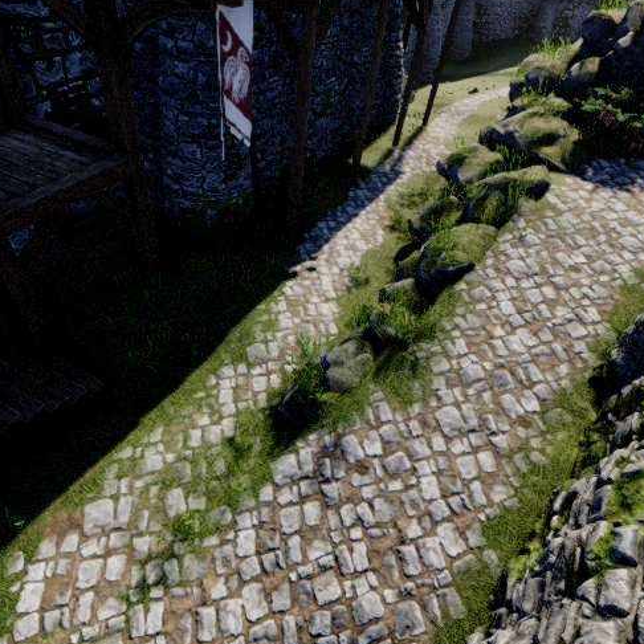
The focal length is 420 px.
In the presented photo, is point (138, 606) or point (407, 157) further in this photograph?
point (407, 157)

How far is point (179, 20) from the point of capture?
9129mm

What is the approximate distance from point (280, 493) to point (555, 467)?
416 centimetres

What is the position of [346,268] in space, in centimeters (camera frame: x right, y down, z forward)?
(65, -140, 1121)

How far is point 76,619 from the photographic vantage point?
536 cm

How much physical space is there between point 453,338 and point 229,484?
15.6 feet

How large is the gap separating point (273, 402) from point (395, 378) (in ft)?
7.66

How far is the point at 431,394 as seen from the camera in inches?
289

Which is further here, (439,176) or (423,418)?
(439,176)

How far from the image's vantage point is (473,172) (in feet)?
40.8

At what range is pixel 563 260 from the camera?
9.24 m

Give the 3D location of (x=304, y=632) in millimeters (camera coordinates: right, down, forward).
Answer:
(-231, 4025, 5453)

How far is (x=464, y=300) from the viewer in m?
8.59

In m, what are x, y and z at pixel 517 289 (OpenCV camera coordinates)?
(4.01, -0.66, 8.74)

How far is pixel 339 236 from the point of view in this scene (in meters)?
12.3

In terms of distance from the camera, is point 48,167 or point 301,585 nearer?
point 301,585

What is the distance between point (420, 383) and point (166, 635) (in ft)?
17.0

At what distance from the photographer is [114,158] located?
807 cm

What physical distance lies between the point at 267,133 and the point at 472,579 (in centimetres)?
1159

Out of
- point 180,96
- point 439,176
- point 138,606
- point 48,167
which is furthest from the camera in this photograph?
point 439,176

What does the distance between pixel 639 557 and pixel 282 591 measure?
4178 millimetres

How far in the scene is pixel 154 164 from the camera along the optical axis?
37.5ft

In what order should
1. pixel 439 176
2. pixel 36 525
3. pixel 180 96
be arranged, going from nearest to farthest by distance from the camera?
pixel 36 525 < pixel 180 96 < pixel 439 176
